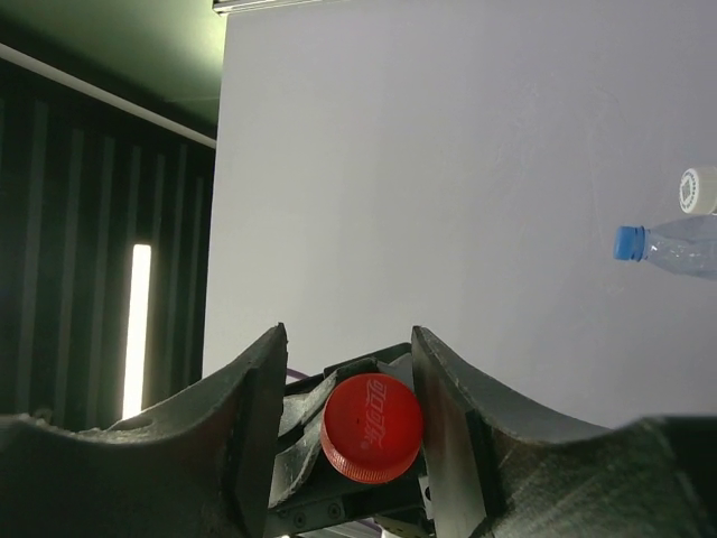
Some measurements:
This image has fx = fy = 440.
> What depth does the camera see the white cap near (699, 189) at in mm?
Approximately 269 mm.
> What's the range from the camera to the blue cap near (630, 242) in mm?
I'd say 395 mm.
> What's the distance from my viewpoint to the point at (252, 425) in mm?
Depth: 89 mm.
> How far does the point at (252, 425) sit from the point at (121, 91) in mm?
2155 mm or so.
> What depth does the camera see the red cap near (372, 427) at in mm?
120 mm.
